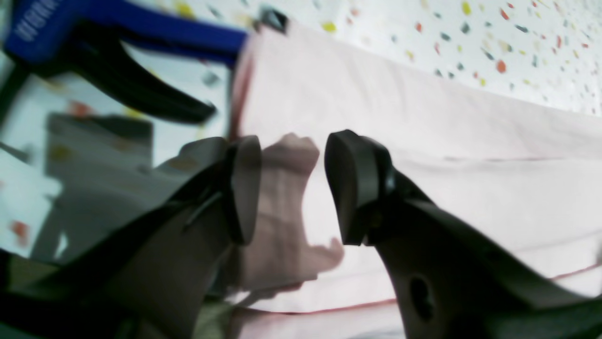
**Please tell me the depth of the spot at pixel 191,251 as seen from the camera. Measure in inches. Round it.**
3 inches

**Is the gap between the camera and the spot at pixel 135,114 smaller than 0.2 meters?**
yep

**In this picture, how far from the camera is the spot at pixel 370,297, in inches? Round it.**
6 inches

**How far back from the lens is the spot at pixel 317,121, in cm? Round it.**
16 centimeters

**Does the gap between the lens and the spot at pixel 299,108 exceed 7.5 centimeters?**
yep

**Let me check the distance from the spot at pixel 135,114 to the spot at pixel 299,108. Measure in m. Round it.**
0.09 meters

